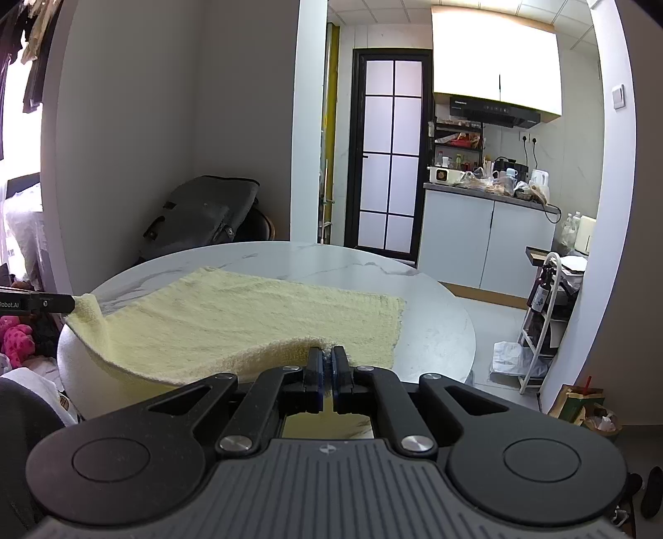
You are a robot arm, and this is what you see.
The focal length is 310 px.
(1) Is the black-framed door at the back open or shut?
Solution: The black-framed door is shut.
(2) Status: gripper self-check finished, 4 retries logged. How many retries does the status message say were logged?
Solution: The status message says 4 retries were logged.
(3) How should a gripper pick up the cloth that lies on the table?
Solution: Pinch it gently at an edge or corner and lift slowly so it doesn't bunch up or slip.
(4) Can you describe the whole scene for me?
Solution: A round white table with grey veining stands in a home, with a pale yellow cloth spread over it and a dark gripper in the foreground. Behind it is a small kitchen area with white cabinets, a black range hood and a cluttered counter. A black-framed door with frosted panes is next to the counter, and clothes hang at the upper left.
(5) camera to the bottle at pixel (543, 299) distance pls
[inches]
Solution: About 42 inches.
